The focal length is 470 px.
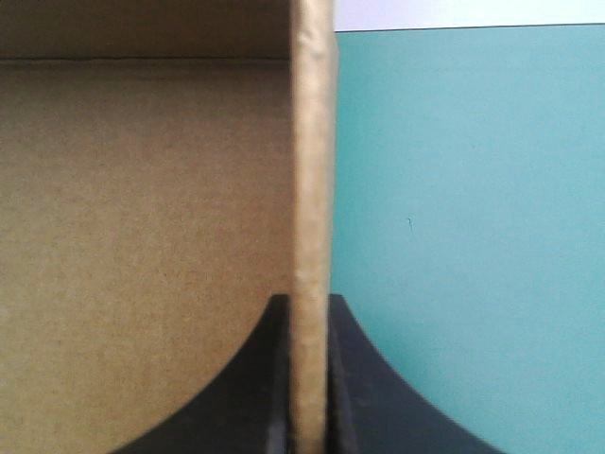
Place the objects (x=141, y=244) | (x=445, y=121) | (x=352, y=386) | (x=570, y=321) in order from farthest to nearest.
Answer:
(x=445, y=121)
(x=570, y=321)
(x=141, y=244)
(x=352, y=386)

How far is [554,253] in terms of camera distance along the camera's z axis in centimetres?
35.6

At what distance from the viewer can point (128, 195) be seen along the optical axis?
0.168m

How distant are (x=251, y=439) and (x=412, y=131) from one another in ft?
1.294

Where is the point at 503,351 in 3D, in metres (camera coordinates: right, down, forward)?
(0.144, 0.104, 0.336)

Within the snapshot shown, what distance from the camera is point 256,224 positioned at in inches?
6.49

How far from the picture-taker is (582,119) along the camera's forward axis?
0.395 meters

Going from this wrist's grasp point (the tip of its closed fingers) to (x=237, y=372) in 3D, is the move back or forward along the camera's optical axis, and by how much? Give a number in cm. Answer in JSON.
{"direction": "back", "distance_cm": 4.0}

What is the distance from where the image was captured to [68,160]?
17.0 cm

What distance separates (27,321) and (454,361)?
278 millimetres

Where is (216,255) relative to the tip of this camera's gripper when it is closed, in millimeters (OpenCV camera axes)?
(-32, -14, 44)

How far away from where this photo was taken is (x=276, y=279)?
0.542 ft

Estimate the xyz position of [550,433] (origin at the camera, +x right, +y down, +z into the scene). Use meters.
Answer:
(0.163, 0.150, 0.309)

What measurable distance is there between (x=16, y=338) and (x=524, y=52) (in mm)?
448

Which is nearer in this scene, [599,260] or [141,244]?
[141,244]

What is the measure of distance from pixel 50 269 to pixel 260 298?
0.254 feet

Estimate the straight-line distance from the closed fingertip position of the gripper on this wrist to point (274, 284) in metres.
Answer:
0.045

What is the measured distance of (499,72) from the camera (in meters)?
0.432

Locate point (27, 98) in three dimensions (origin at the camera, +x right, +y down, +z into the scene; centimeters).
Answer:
(-9.9, -3.9, 17.1)

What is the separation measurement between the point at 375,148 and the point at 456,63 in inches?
4.52

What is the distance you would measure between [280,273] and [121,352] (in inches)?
2.53

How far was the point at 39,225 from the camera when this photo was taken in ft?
0.561

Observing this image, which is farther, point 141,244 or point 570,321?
point 570,321

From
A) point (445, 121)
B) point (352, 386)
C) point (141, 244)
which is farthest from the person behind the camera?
point (445, 121)

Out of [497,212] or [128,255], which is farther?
[497,212]

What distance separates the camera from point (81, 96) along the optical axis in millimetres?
168

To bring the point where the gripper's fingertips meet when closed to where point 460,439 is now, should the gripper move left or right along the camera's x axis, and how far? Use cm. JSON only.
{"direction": "right", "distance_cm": 2.0}
